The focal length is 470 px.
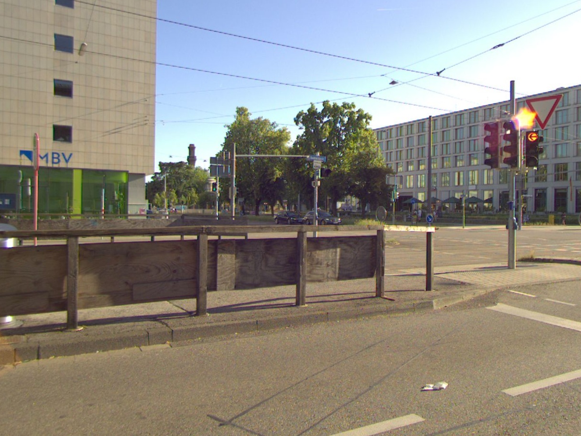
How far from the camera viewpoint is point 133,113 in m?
38.4

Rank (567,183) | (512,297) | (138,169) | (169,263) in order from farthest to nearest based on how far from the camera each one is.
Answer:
(567,183), (138,169), (512,297), (169,263)

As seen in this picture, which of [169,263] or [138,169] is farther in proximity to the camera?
[138,169]

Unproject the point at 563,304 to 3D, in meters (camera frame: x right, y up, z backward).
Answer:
(4.24, -1.29, -7.28)

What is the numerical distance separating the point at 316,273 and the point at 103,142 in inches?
1370

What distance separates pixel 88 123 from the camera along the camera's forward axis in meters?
36.8

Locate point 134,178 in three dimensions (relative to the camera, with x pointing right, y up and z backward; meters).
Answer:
(-12.84, 3.14, -38.89)

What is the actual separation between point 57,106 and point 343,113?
4039 cm

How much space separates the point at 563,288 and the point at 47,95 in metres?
36.8

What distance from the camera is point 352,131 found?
64.5 metres

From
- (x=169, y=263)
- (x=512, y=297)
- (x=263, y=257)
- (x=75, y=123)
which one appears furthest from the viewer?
(x=75, y=123)

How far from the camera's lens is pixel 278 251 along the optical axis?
21.1ft

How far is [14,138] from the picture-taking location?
3436cm

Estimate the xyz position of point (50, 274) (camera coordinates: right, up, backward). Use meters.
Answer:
(-2.52, -0.57, -5.01)

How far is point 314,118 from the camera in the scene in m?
65.6

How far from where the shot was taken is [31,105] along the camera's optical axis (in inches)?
1370

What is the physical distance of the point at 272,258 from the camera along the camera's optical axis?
20.8 feet

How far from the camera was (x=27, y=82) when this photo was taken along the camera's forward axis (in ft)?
114

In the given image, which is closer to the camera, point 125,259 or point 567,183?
point 125,259

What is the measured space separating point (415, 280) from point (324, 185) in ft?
191

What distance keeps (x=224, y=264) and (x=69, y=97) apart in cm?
3534

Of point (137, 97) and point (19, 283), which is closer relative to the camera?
point (19, 283)

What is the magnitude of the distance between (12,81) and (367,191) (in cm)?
3994
